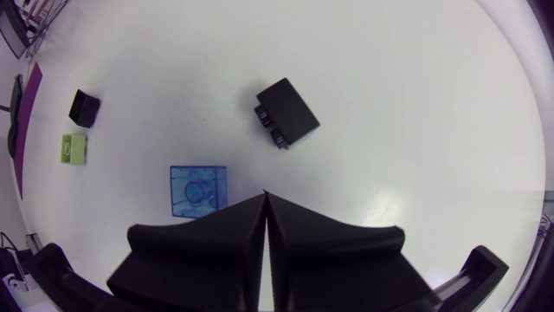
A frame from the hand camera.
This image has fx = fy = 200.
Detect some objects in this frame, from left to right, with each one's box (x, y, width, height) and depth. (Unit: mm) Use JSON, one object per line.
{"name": "blue translucent toy brick", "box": [171, 166, 56, 52], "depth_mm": 110}
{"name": "black rectangular toy brick", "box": [254, 78, 66, 70], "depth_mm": 96}

